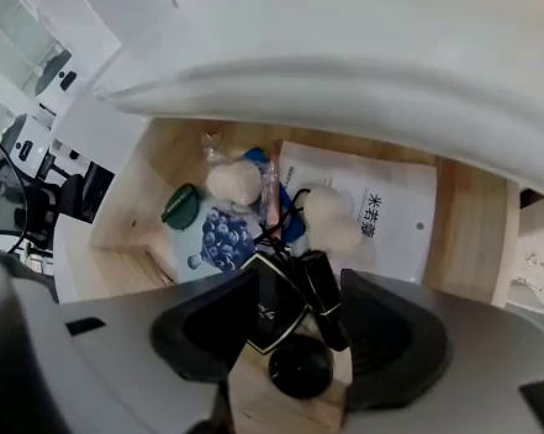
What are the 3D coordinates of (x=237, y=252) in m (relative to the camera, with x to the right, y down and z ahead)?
(-0.031, 0.032, 0.173)

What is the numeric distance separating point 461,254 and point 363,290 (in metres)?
0.126

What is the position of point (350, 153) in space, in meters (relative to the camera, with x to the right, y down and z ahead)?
(0.072, -0.057, 0.154)

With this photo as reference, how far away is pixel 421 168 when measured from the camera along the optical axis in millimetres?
131

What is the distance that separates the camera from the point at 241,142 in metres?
0.193

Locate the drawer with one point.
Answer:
(475, 231)

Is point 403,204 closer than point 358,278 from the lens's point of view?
No

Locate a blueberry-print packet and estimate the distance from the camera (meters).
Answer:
(220, 241), 0.181 meters

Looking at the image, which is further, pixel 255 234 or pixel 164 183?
pixel 164 183

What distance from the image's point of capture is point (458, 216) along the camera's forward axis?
0.386ft

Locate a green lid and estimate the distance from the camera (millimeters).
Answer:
(179, 206), 200 millimeters

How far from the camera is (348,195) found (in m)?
0.150

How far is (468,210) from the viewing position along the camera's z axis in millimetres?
114

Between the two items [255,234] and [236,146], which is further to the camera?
[236,146]

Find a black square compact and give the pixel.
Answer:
[265, 307]

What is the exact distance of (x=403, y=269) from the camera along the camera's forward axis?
0.130m

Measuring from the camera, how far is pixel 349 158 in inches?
6.07

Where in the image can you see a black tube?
(323, 297)

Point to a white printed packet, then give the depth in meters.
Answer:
[386, 221], 0.138 meters

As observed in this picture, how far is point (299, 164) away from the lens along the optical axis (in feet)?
0.553

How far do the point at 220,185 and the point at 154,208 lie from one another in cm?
11.1

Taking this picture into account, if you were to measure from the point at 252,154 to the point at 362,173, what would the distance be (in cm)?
10.6

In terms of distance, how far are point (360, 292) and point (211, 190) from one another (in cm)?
14.9
